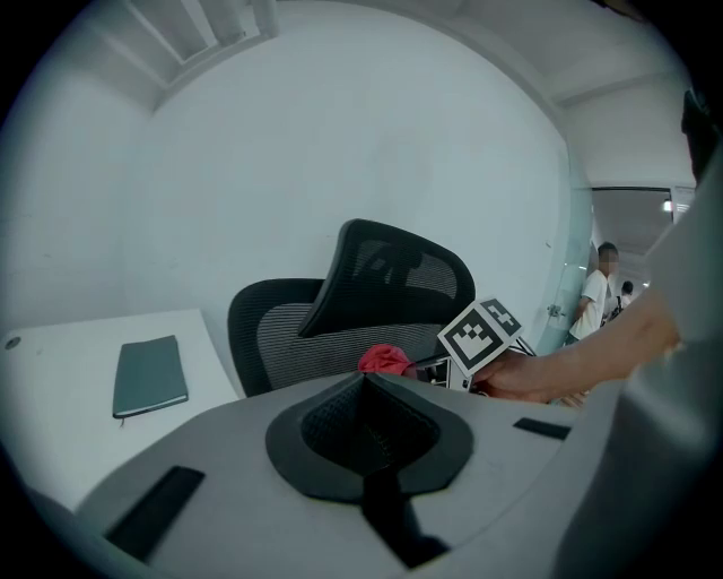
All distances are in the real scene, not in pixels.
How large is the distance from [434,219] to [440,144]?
32.5 centimetres

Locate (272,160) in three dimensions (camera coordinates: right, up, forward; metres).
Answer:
(-0.300, 0.427, 0.447)

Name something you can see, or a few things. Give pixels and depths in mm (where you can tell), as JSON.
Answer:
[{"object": "cloth", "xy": [386, 360], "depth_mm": 283}, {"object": "chair", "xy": [384, 287], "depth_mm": 273}, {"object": "person", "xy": [593, 300]}]

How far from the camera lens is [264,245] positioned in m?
0.512

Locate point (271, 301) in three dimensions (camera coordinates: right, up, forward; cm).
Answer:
(-13.2, -1.9, 22.8)

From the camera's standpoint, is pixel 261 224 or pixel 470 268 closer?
pixel 261 224

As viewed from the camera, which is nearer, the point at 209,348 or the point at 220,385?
the point at 220,385

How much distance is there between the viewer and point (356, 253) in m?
0.202

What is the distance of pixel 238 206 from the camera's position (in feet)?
1.516

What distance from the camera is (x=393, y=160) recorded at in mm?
518

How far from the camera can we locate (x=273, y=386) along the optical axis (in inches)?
8.72

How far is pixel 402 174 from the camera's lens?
537 millimetres

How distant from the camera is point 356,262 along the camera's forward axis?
0.204 meters

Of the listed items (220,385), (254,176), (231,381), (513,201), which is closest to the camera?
(220,385)

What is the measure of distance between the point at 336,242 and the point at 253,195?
1.065 ft

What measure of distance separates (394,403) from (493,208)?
0.916 metres

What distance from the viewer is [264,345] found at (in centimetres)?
22.2
